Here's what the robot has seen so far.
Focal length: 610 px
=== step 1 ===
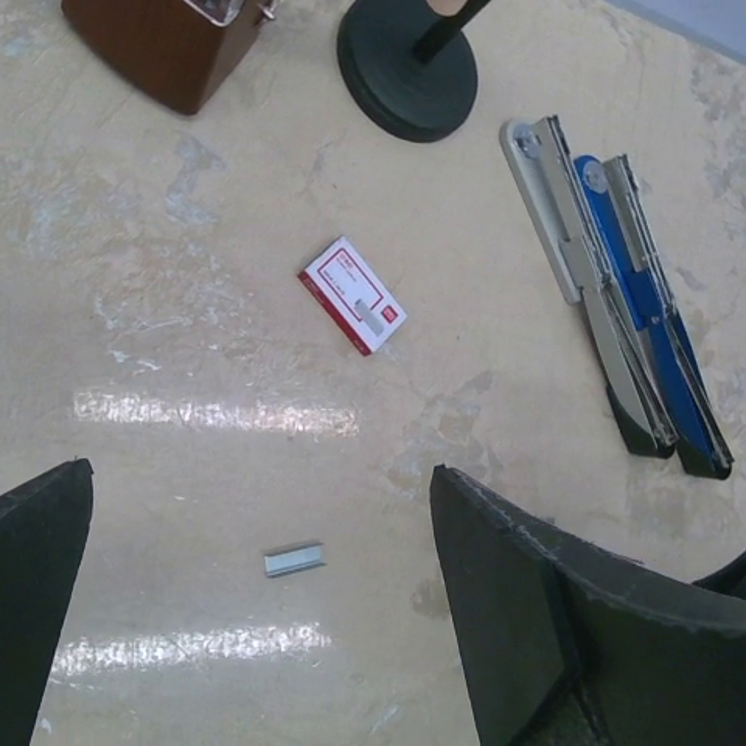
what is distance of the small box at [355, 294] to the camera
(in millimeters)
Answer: 384 millimetres or so.
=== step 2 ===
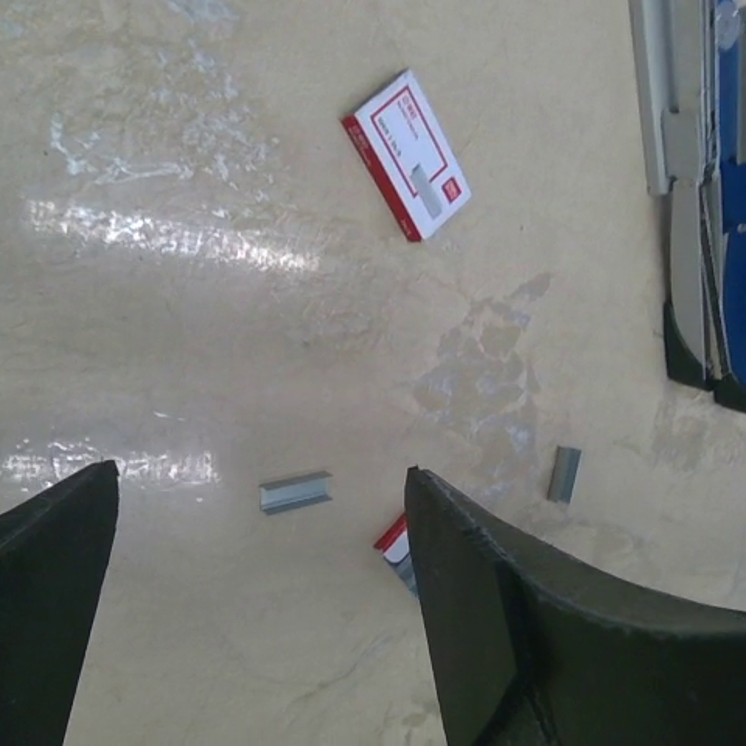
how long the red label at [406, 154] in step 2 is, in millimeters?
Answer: It's about 68 millimetres long.
